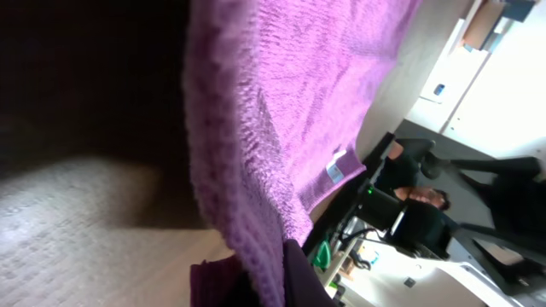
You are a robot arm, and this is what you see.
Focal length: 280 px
> What is the depth value of the surface at (334, 217)?
1) 16.7 inches
2) 7.8 inches
1
> Next: depth of the surface at (453, 118) minus depth of the surface at (5, 228).
1) 122.7 inches
2) 204.3 inches
3) 73.7 inches
4) 44.2 inches
1
> what is distance of the surface at (458, 178) to the camera
1) 18.7 inches
2) 31.0 inches
3) 11.3 inches
3
> Need the farther of the surface at (416, 126) and the surface at (429, 62) from the camera.
1) the surface at (429, 62)
2) the surface at (416, 126)
2
> Give me the range from the camera to the surface at (424, 217).
1) 16.7 inches
2) 4.6 inches
3) 8.8 inches
4) 2.4 inches
1
